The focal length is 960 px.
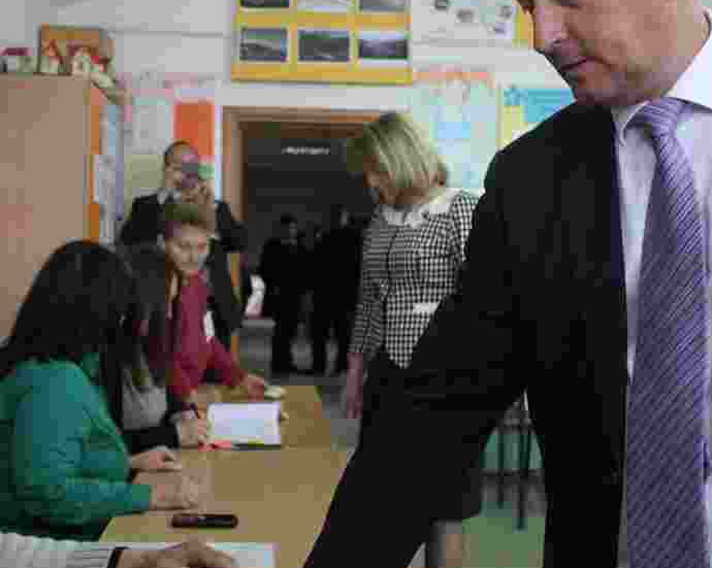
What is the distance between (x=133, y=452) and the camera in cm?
254

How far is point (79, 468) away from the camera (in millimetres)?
2053

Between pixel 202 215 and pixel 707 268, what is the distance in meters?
2.28

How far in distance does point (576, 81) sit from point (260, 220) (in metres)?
16.5

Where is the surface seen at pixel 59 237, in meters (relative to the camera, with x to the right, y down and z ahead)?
(-1.31, -0.21, 4.21)

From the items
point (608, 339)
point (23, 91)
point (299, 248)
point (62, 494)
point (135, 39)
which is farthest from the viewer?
point (299, 248)

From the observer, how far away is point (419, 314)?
289cm

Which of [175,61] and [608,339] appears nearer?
[608,339]

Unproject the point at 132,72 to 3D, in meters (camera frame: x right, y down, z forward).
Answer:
(-1.26, -1.19, 5.34)

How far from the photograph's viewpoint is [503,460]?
4.74 m

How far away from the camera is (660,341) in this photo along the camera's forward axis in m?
1.02

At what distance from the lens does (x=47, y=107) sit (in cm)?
417

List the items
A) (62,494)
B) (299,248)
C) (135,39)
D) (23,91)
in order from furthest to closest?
1. (299,248)
2. (135,39)
3. (23,91)
4. (62,494)

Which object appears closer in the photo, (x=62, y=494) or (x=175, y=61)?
(x=62, y=494)

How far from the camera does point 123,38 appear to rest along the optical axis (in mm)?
5340

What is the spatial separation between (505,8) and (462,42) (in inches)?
12.2

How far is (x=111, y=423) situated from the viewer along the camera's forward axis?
216cm

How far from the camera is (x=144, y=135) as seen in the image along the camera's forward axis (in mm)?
5365

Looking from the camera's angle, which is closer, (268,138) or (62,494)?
(62,494)

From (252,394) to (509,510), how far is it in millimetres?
1741

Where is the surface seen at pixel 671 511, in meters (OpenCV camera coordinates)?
(0.32, 0.23, 1.00)

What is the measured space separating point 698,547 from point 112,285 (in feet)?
4.85

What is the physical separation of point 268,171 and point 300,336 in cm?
327
